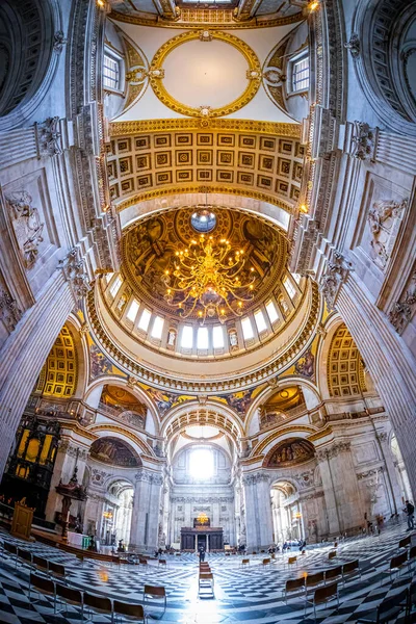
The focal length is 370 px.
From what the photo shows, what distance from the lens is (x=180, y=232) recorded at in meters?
30.3

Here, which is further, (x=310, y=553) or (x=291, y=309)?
(x=291, y=309)

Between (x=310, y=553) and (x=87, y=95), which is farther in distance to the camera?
(x=310, y=553)

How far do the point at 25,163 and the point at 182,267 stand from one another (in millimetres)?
21493

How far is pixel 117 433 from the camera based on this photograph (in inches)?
927

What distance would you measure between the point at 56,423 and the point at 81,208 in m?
12.6

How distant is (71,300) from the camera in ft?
42.9

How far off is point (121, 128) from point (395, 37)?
9648mm

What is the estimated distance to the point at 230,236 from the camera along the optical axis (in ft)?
99.6

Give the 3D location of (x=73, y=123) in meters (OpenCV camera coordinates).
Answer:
(-4.15, -5.81, 11.38)

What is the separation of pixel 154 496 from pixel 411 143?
23.3 metres

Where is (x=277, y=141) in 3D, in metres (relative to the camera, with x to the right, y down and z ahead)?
(2.93, -7.20, 15.65)

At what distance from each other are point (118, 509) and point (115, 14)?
3058 centimetres

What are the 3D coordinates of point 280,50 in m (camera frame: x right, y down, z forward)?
(2.81, -10.16, 14.35)

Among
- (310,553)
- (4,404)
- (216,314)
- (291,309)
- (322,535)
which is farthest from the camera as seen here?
(216,314)

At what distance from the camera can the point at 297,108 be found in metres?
14.8

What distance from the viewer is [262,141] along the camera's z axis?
15.9 metres

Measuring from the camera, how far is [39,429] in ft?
64.0

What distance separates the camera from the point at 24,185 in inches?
399

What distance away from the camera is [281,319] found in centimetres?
2783

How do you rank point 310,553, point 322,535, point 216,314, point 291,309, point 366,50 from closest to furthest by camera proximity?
point 366,50, point 310,553, point 322,535, point 291,309, point 216,314

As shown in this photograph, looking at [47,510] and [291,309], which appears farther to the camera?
[291,309]

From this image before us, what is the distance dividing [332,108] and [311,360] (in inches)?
607
